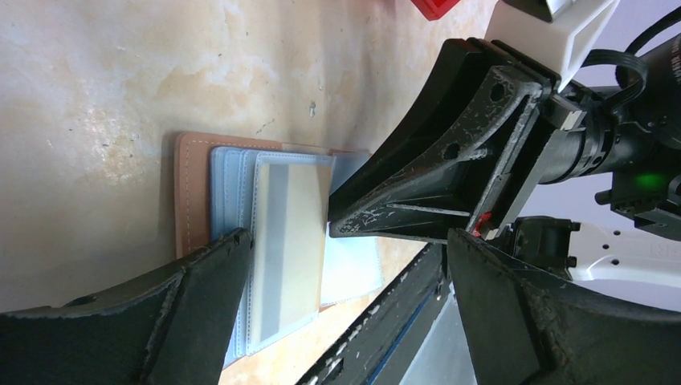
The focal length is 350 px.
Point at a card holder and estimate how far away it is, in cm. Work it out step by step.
Location: (291, 182)
Endpoints: (280, 338), (294, 154)
Apparent size = sqrt((294 - 280)^2 + (338 - 154)^2) = 185 px
Real size: about 9.4 cm
Depth = focal length * real size / apparent size = 350 * 9.4 / 185 = 17.8 cm
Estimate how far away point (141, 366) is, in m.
0.073
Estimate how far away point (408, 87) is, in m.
0.302
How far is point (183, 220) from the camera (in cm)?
13.0
